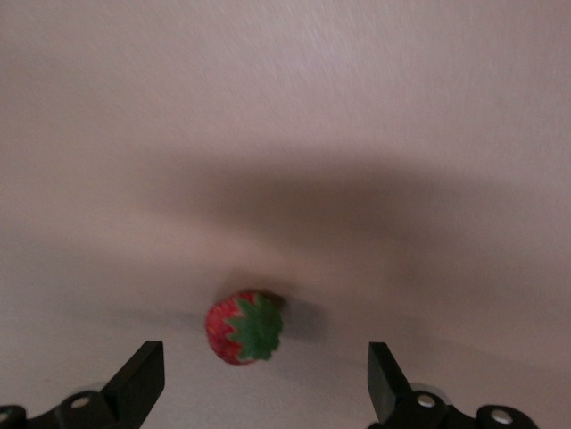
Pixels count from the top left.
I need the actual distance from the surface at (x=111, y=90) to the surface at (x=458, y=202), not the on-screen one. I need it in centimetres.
16 centimetres
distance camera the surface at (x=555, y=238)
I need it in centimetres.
15 centimetres
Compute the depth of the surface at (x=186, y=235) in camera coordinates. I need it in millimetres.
166 millimetres
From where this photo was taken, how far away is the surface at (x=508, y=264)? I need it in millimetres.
156 millimetres
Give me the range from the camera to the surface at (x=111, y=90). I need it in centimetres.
15 centimetres
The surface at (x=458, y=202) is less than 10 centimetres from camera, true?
no
